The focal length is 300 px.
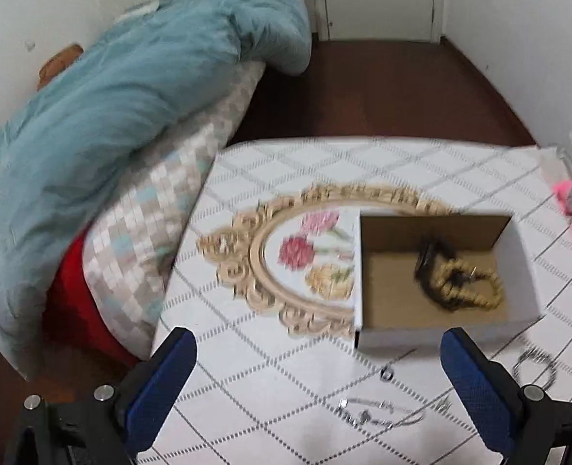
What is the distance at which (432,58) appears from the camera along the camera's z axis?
1.536 meters

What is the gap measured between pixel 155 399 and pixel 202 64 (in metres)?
0.553

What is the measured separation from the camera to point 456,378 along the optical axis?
0.084 m

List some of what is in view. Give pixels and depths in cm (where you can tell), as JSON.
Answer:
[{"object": "open white cardboard box", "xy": [520, 272], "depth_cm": 23.5}, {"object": "thin silver chain", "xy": [377, 413]}, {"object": "gold bead necklace", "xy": [469, 284]}, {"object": "ornate gold-framed floral tray", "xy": [261, 253], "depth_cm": 36.1}, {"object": "silver bracelet", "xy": [535, 364]}, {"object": "blue duvet", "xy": [96, 117], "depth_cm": 35.9}]

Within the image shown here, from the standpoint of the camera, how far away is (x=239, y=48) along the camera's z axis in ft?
2.049

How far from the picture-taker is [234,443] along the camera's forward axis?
0.236m

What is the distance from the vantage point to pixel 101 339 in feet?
1.315

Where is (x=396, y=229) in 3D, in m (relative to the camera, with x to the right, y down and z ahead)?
(0.113, -0.003, 0.291)

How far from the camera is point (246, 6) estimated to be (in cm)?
62.3

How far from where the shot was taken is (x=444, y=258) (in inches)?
11.71

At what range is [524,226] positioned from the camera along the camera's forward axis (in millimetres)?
308

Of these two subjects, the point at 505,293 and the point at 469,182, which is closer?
the point at 505,293

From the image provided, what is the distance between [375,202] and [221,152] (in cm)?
28.0

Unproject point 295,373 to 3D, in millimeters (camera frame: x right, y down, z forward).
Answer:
(7, 138, 271)

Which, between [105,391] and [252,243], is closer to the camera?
[105,391]

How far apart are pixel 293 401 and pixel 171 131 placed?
50.2cm

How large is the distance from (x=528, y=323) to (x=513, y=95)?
1.363 m
